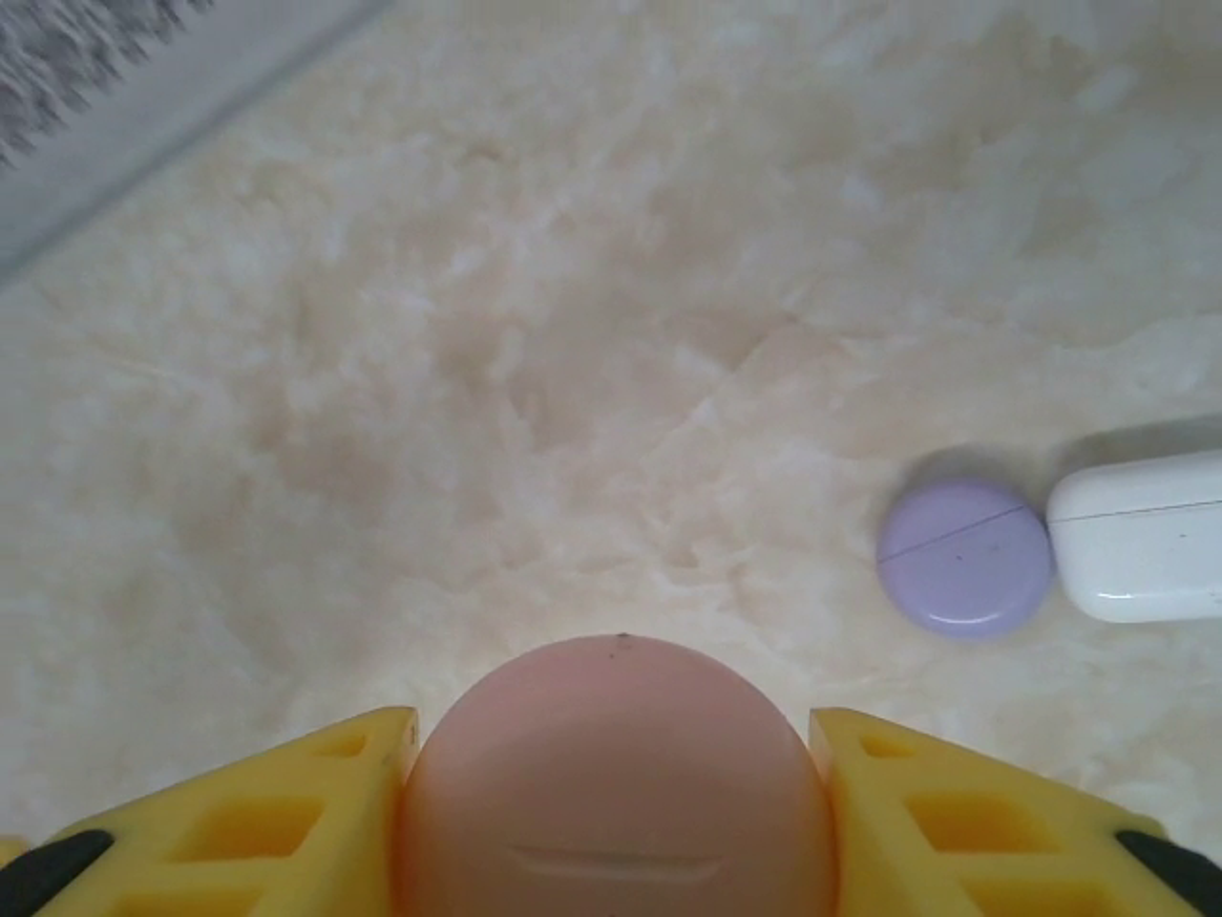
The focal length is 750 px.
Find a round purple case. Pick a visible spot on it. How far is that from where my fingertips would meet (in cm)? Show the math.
Where the fingertips would meet: pixel (616, 750), depth ≈ 9.3 cm
Round purple case: pixel (965, 554), depth ≈ 22.3 cm
Forward = object depth - fingertip depth = 22.3 - 9.3 = 13.0 cm
Right of the fingertips ≈ 10.5 cm
Down from the fingertips ≈ -0.9 cm
Straight-line distance = sqrt(forward^2 + right^2 + down^2) = sqrt(13.0^2 + 10.5^2 + (-0.9)^2) = 16.7 cm
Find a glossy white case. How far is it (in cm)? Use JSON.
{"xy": [1142, 535], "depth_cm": 20.4}
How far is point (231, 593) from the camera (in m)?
0.396
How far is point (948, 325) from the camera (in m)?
0.253
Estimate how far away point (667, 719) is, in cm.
7.8
